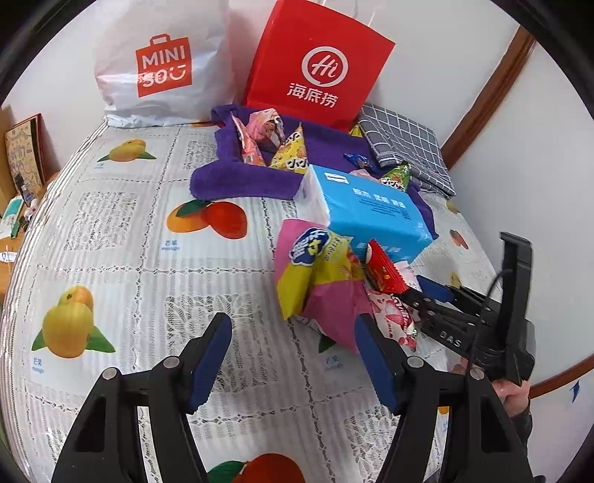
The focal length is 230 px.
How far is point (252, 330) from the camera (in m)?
0.167
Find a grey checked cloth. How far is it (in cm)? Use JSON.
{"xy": [399, 139], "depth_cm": 47.3}
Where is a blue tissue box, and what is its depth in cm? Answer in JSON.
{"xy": [362, 210], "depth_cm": 20.8}
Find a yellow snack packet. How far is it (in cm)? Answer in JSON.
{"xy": [291, 155], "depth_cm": 25.6}
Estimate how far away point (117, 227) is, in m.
0.171
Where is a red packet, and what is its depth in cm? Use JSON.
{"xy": [384, 274], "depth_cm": 19.8}
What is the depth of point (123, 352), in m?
0.119
